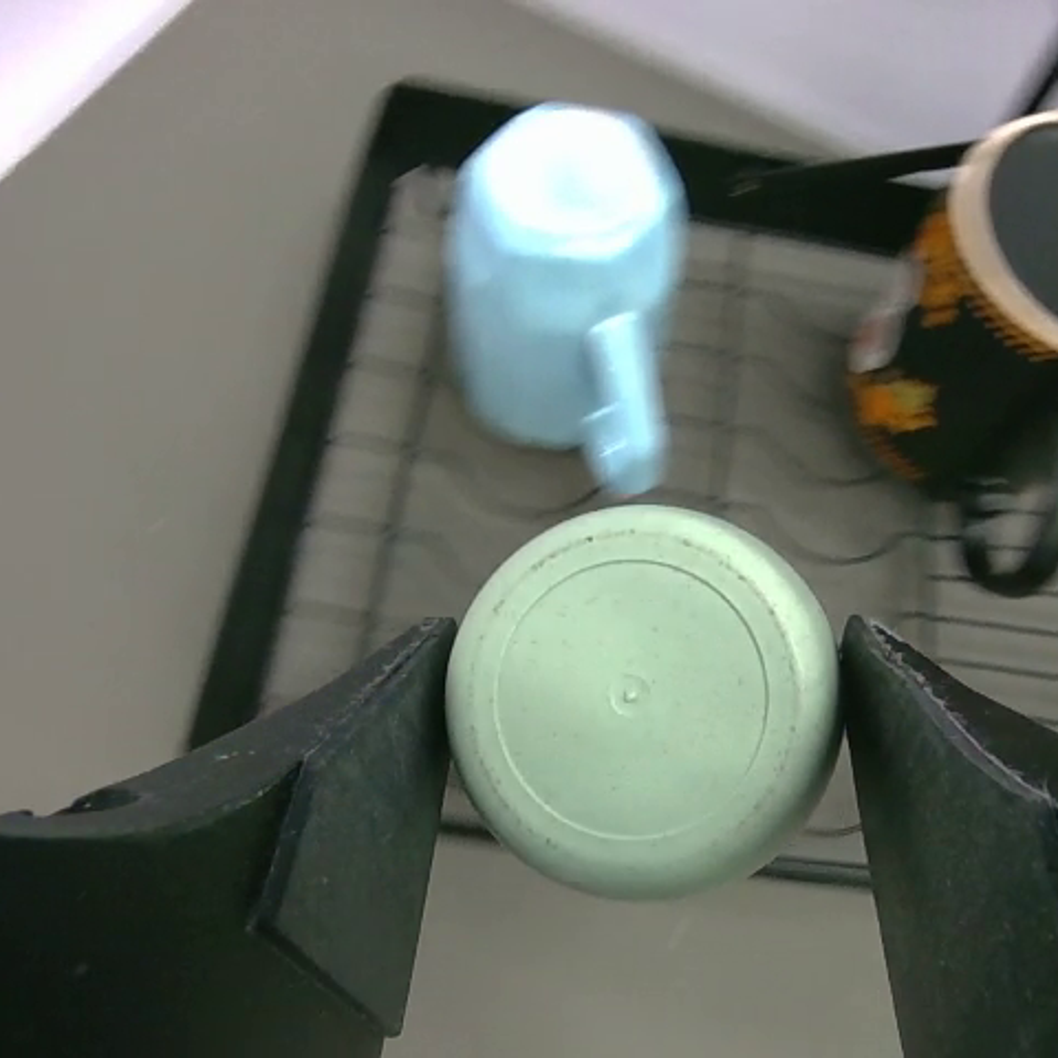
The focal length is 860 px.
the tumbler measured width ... 55 millimetres
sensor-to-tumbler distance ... 118 millimetres
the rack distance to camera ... 314 millimetres
